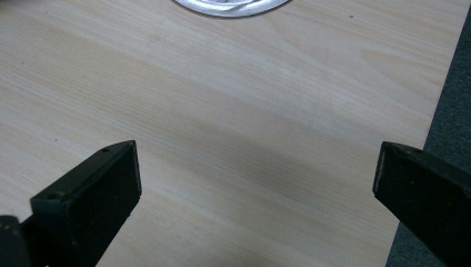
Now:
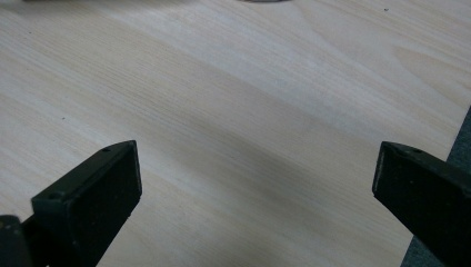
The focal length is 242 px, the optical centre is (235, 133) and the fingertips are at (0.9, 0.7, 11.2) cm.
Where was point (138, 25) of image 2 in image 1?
[122, 48]
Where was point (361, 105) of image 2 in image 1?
[336, 106]
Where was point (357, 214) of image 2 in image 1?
[341, 211]
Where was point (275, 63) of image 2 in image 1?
[252, 73]
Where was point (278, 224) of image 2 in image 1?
[265, 226]
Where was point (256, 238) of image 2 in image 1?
[245, 242]
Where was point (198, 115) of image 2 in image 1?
[182, 127]
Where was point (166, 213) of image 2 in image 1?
[157, 223]
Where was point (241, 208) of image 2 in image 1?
[229, 214]
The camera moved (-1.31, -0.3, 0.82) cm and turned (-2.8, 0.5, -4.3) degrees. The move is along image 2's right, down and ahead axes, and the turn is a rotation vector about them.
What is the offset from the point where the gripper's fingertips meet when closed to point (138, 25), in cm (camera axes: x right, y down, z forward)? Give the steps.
Same point in image 1: (122, 48)
Lens distortion: small
Without the rotation = (122, 48) rotated by (2.8, -0.5, 4.3) degrees = (124, 26)
Disparity in x = 124 − 138 = -14 px
Pixels from centre = 124 − 235 = -111 px
Depth = (focal length × move right − pixels from centre × move ahead) ÷ disparity = (242 × (-1.31) − (-111) × 0.82) ÷ (-14) = (-317.02 − (-91.02)) ÷ (-14) = -226 ÷ (-14) = 16.1 cm
Right of the camera = (x − centre x) × depth ÷ focal length = (138 − 235) × 16.1 ÷ 242 = -6.5 cm
Down from the camera = (y − centre y) × depth ÷ focal length = (25 − 133) × 16.1 ÷ 242 = -7.2 cm
Offset = (right, down, depth) − fingertips = (-6.5, -7.2, 16.1) − (0.9, 0.7, 11.2) = (-7.4, -7.9, 4.9) cm
If I closed now, would that point be between the fingertips? no
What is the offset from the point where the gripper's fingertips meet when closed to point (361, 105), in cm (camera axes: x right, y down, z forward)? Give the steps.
Same point in image 1: (336, 106)
Lens distortion: small
Without the rotation = (336, 106) rotated by (2.8, -0.5, 4.3) degrees = (336, 102)
Disparity in x = 336 − 361 = -25 px
Pixels from centre = 336 − 235 = 101 px
Depth = (focal length × move right − pixels from centre × move ahead) ÷ disparity = (242 × (-1.31) − 101 × 0.82) ÷ (-25) = (-317.02 − 82.82) ÷ (-25) = -399.84 ÷ (-25) = 16.0 cm
Right of the camera = (x − centre x) × depth ÷ focal length = (361 − 235) × 16.0 ÷ 242 = 8.3 cm
Down from the camera = (y − centre y) × depth ÷ focal length = (105 − 133) × 16.0 ÷ 242 = -1.9 cm
Offset = (right, down, depth) − fingertips = (8.3, -1.9, 16.0) − (0.9, 0.7, 11.2) = (7.4, -2.6, 4.8) cm
If I closed now, would that point be between the fingertips? no
